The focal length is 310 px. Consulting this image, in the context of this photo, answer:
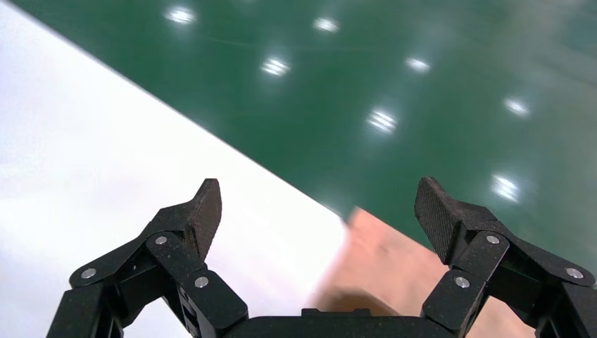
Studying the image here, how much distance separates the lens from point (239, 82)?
0.529 m

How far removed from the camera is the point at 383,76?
0.565 meters

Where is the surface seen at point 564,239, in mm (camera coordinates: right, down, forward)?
(389, 100, 448)

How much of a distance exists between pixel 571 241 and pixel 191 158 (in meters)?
0.569

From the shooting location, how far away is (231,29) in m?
0.590

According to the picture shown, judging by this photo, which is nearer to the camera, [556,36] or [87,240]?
[87,240]

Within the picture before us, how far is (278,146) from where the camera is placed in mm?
476

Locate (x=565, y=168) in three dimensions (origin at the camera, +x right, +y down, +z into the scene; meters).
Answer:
(0.444, -0.006, 0.509)

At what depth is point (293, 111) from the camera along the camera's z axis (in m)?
0.511

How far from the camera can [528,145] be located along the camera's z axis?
0.524 m

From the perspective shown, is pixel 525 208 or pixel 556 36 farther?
pixel 556 36

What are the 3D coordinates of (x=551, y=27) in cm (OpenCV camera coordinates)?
(55.7, -32.1, 67.5)

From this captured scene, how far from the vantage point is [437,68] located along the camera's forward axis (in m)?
0.588

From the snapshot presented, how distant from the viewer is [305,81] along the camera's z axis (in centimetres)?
54.5

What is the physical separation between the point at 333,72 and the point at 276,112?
0.141m

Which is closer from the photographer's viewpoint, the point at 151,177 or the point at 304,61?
the point at 151,177

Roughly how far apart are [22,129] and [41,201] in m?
0.123

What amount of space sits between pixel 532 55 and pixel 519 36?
5.4cm

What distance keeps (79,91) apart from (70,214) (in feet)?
0.683

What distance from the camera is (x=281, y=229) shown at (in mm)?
402

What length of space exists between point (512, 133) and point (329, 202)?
0.363 metres
